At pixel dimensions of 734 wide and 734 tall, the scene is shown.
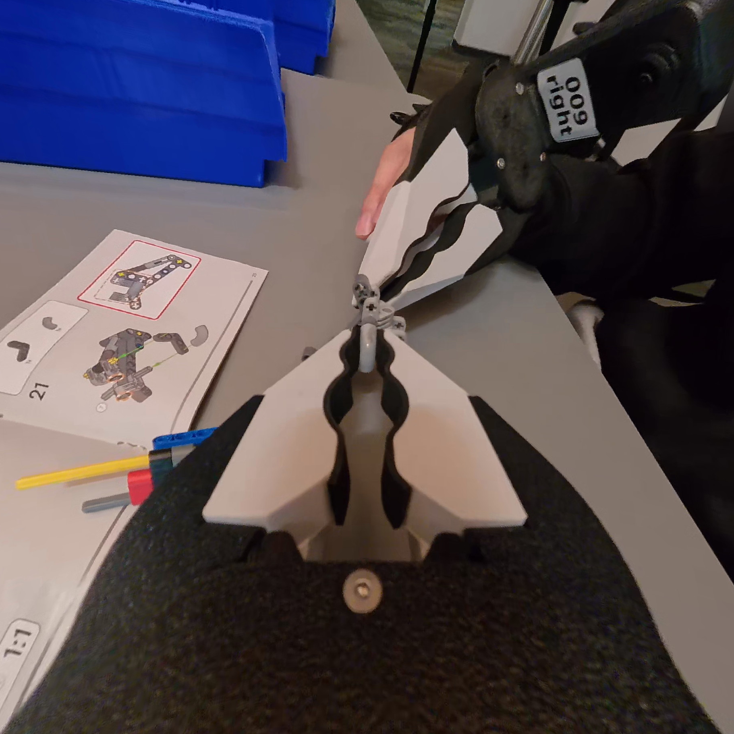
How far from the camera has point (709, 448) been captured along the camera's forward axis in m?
0.221

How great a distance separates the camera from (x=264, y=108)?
0.722ft

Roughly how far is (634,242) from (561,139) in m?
0.170

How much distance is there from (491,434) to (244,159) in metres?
0.273

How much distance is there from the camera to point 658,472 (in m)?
0.215

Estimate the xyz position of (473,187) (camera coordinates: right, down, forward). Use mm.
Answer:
(65, -110, 200)

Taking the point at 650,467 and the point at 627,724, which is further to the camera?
the point at 650,467

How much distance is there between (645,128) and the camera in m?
1.786

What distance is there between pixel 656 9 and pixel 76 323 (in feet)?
0.966

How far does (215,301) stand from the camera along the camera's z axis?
8.07 inches

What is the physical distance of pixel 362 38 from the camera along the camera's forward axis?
608 mm

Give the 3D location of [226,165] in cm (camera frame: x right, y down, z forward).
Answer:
(-10.9, -15.6, 25.2)

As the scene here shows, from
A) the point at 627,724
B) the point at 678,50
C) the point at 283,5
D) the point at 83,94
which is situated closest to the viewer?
the point at 627,724

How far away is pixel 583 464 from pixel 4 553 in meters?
0.282

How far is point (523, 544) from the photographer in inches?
2.37

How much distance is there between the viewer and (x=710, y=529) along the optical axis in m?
0.207

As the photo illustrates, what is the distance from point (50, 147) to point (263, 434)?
0.291m

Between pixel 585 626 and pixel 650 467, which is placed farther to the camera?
pixel 650 467

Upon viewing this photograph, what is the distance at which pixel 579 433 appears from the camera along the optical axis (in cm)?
21.7

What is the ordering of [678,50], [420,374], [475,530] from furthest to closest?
[678,50] > [420,374] > [475,530]

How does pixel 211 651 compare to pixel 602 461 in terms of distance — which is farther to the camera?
pixel 602 461

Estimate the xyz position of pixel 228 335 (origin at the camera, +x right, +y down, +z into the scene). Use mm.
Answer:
(-83, -18, 193)

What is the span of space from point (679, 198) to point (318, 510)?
15.39 inches
